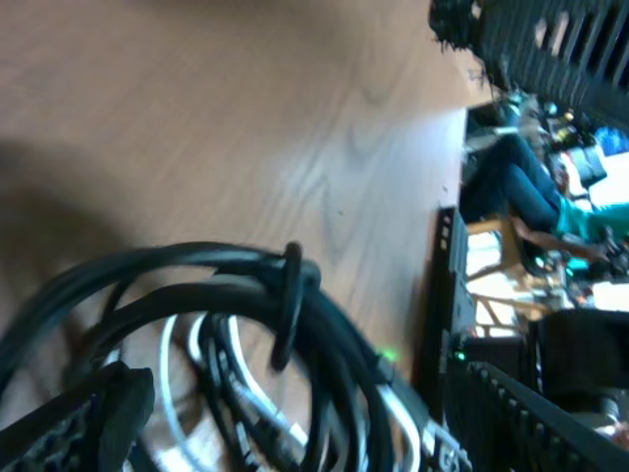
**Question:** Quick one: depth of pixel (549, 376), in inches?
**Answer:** ~13.3 inches

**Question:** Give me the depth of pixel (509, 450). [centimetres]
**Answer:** ~8.1 centimetres

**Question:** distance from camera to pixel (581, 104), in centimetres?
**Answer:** ~11.8 centimetres

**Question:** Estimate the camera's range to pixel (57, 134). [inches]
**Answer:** ~5.9 inches

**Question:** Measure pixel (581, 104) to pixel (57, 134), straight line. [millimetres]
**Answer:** ~169 millimetres

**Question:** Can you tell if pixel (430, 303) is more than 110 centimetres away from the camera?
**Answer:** no

